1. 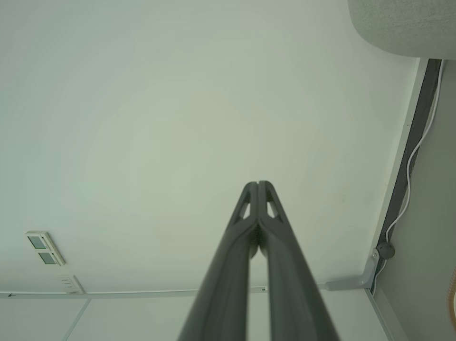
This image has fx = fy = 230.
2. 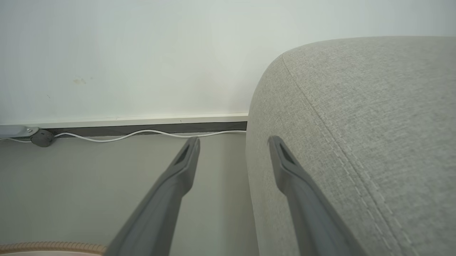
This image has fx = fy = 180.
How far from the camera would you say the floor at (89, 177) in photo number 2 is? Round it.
43 cm.
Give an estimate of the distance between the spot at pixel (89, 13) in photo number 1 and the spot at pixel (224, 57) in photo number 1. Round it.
28 cm.
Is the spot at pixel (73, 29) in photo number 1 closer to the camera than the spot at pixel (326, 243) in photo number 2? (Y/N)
N.
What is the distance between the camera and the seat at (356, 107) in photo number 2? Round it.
11 cm.
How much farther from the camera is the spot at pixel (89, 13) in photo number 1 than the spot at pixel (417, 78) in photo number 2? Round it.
38 cm.
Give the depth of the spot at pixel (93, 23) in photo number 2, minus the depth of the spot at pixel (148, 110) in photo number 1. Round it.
-25 cm.
